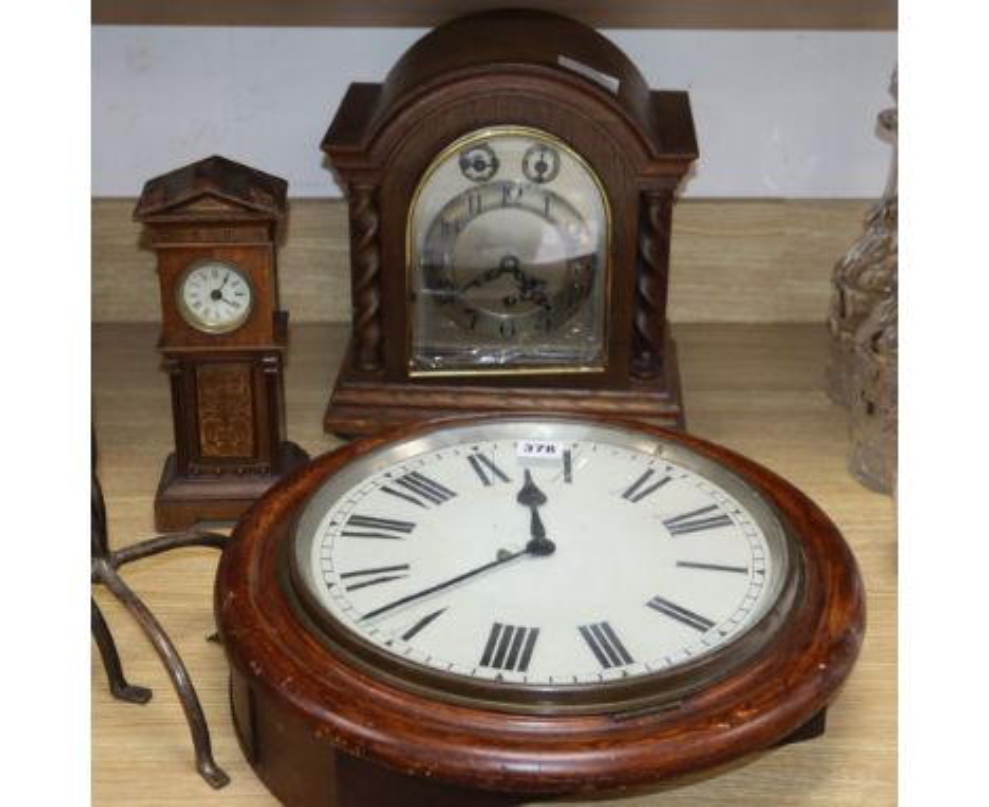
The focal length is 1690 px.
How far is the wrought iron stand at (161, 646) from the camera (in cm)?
130.3
